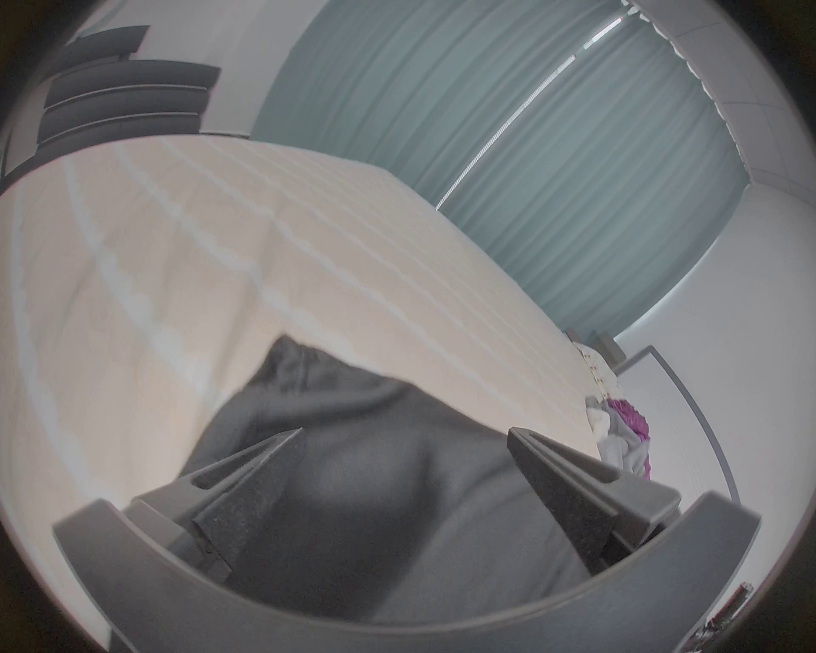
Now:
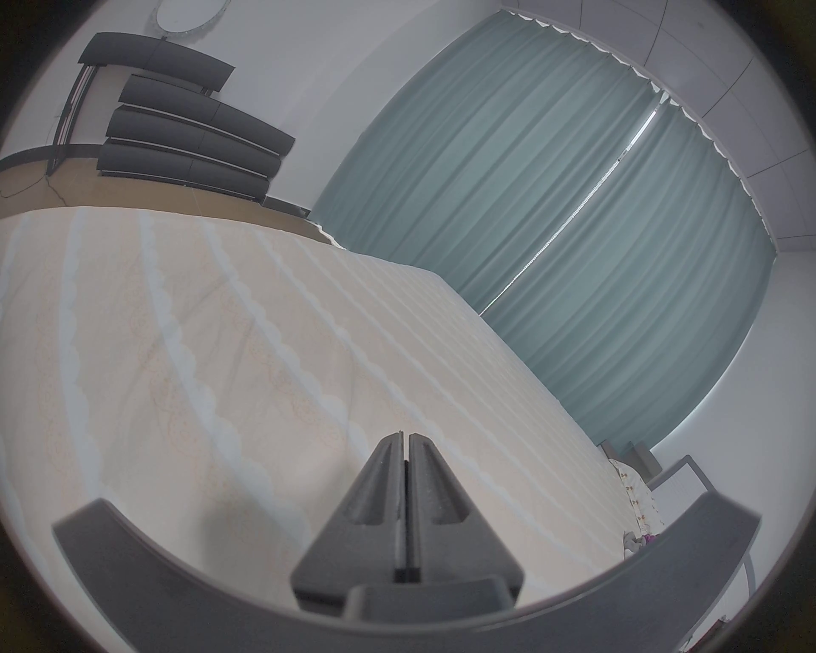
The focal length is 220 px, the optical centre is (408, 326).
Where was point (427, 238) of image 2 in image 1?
[375, 138]
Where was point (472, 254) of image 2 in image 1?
[422, 148]
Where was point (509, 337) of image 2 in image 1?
[468, 228]
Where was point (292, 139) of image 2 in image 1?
[218, 69]
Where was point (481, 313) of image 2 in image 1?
[437, 206]
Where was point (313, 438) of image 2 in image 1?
[245, 225]
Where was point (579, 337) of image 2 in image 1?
[537, 224]
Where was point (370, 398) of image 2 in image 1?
[295, 215]
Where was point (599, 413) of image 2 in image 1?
[561, 299]
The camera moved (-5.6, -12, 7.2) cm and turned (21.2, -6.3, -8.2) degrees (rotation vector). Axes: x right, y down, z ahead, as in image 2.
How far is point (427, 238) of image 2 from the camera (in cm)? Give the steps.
Match in image 1: (375, 138)
Lens distortion: too large to triangulate
Depth by eye ≈ 141.5 cm
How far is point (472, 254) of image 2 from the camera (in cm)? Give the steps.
Match in image 1: (422, 148)
Lens distortion: too large to triangulate
Depth by eye ≈ 131.2 cm
